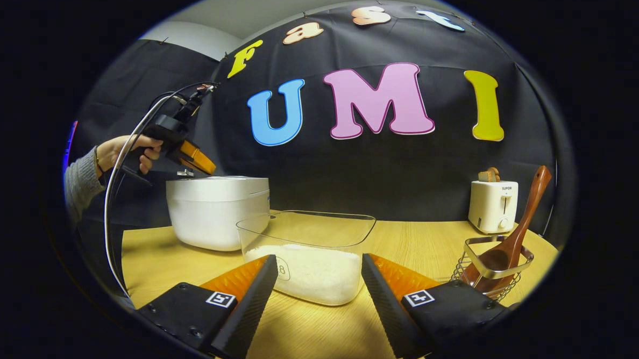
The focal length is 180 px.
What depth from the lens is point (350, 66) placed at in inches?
19.96

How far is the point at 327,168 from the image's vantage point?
0.628 metres

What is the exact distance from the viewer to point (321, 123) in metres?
0.597

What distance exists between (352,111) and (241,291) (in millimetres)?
596

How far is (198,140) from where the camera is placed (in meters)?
0.904

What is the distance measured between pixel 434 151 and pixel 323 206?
1.543ft

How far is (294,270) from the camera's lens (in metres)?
0.170

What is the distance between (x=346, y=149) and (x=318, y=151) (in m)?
0.106

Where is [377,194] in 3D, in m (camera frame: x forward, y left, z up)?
(0.576, -0.202, -0.058)

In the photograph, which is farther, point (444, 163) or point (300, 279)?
point (444, 163)

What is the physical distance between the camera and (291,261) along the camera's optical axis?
170mm

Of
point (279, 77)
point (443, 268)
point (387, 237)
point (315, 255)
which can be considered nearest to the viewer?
point (315, 255)

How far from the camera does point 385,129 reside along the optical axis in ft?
1.675

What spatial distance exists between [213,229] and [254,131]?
0.550 m

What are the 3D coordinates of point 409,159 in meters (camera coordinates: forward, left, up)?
(0.504, -0.290, 0.075)

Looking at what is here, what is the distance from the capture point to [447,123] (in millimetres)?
414

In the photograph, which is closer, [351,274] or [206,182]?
[351,274]

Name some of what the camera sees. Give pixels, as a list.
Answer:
- wooden spoon [513,242]
- clear rice tub [306,253]
